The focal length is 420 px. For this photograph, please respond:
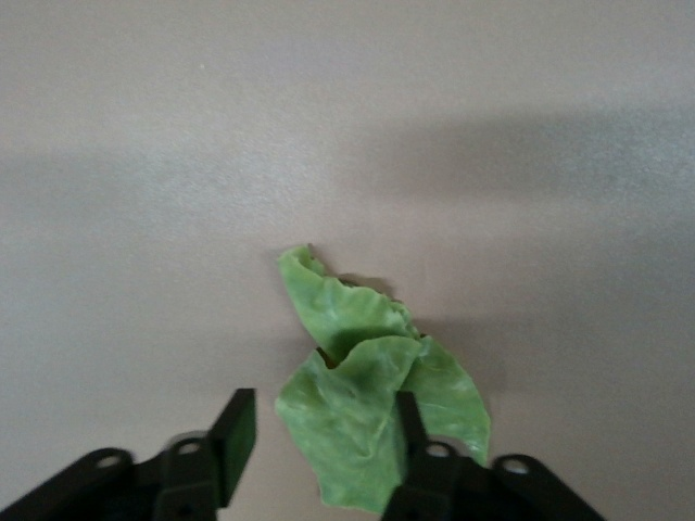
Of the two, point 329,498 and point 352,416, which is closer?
point 352,416

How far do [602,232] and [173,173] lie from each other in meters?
0.189

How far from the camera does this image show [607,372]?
18.7 cm

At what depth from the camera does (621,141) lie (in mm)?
165

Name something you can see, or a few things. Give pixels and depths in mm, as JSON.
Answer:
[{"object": "lettuce", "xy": [364, 375], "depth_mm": 166}]

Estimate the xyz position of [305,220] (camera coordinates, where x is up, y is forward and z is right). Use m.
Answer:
(0.020, 0.189, -0.020)

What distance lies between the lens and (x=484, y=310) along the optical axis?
18.8 cm

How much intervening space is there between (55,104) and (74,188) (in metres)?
0.038

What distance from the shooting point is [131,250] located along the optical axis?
0.204 m

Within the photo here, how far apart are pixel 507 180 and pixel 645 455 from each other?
14.4 centimetres

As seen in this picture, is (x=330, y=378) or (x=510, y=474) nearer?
(x=510, y=474)

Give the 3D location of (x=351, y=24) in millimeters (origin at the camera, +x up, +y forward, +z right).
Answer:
(97, 168, 0)

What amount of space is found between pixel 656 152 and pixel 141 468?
0.210 meters

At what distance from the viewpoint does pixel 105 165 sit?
19.6cm

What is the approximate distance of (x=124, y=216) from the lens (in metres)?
0.200

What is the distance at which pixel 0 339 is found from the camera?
0.742 feet

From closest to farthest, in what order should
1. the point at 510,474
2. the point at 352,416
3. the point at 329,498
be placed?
the point at 510,474 < the point at 352,416 < the point at 329,498

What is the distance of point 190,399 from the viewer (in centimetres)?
21.9
